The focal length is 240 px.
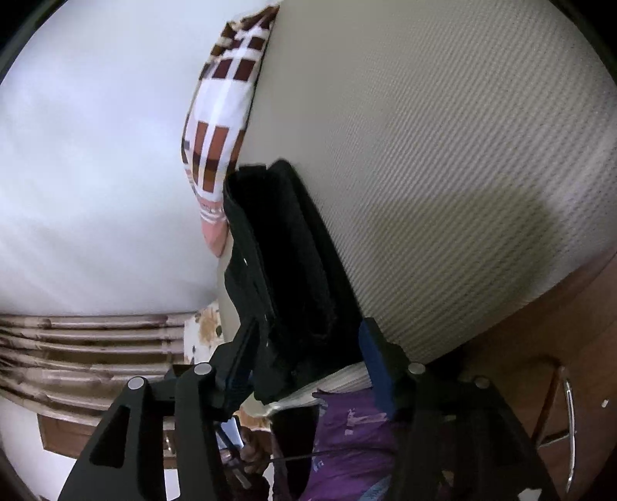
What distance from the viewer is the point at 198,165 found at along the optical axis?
47.4 cm

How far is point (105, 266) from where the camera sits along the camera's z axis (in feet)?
2.663

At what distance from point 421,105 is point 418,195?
0.154 feet

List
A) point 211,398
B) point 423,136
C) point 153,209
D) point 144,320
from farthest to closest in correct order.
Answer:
1. point 144,320
2. point 153,209
3. point 423,136
4. point 211,398

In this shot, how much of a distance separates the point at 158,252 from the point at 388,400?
1062 mm

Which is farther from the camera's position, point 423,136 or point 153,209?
point 153,209

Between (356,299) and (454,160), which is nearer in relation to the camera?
(454,160)

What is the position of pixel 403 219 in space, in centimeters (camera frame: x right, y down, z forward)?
(4.8, -2.1, 10.9)

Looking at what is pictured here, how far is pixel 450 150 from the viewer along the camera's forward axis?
0.079 m

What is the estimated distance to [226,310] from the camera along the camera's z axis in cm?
78.5

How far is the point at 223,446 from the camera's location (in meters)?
0.241

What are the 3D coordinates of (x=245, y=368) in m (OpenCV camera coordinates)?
(-0.025, 0.043, 0.086)

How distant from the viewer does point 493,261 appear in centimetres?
6.8

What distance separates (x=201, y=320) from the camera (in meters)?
1.025

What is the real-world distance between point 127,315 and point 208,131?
1.319 meters

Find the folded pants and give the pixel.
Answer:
(285, 270)

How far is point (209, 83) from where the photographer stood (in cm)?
37.3

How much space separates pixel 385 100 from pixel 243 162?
39.9 centimetres
